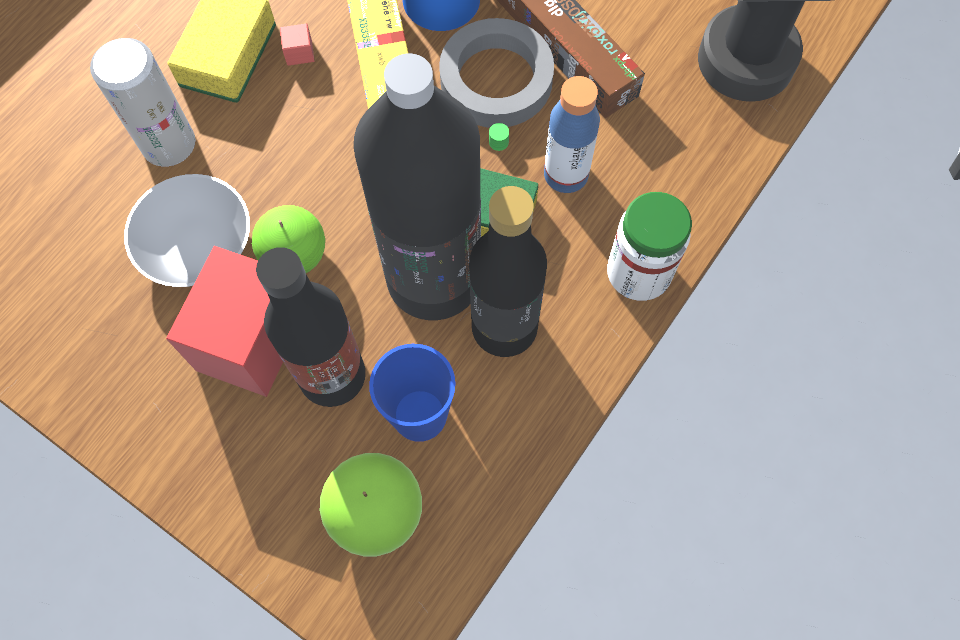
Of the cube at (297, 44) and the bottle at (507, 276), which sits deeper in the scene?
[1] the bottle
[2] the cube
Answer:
[2]
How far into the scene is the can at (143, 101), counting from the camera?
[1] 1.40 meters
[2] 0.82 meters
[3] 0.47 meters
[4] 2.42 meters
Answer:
[2]
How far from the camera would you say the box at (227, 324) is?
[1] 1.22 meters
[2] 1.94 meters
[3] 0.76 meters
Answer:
[3]
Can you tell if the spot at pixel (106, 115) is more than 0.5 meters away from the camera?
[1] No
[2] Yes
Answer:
[2]
